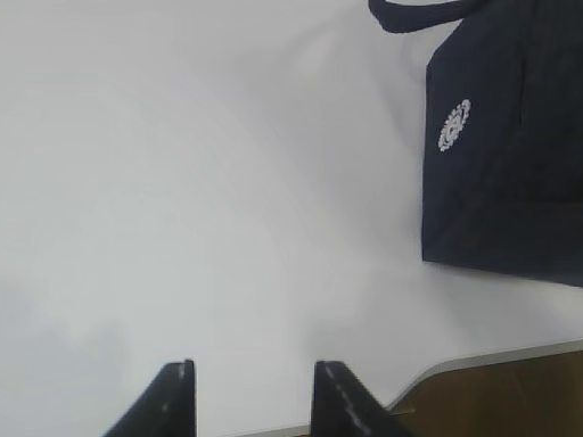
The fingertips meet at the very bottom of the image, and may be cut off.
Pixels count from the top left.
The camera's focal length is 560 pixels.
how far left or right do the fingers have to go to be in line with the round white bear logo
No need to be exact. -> The TCP must translate sideways to align with the round white bear logo, by 13 cm to the right.
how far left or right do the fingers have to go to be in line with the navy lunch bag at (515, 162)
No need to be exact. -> The TCP must translate sideways to align with the navy lunch bag, by 14 cm to the right.
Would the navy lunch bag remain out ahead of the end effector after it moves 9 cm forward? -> yep
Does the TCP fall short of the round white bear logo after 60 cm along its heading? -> nope
